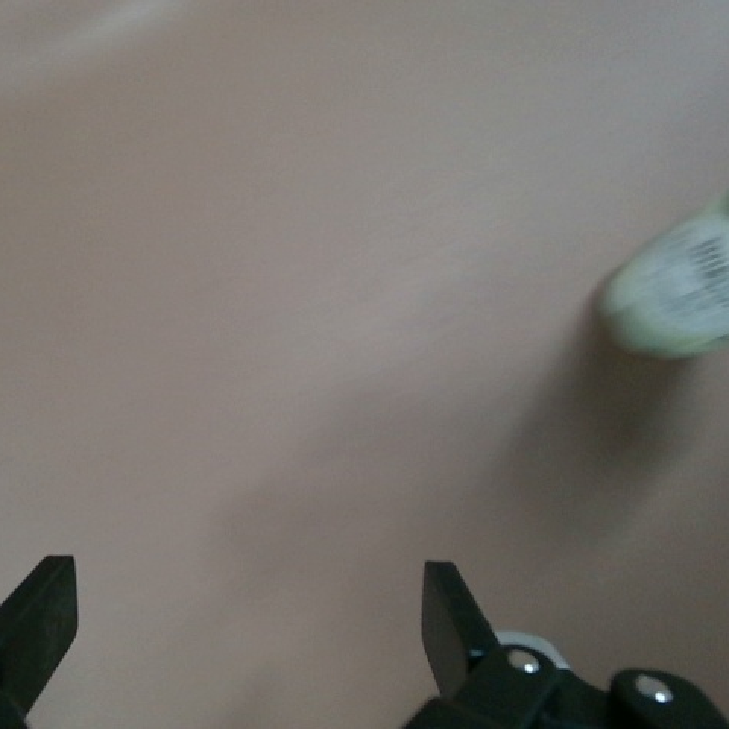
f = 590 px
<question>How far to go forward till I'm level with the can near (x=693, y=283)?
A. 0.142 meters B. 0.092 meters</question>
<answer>A. 0.142 meters</answer>
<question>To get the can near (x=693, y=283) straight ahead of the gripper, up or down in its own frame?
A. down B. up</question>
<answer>B. up</answer>
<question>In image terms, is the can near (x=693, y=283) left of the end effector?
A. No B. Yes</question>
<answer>A. No</answer>
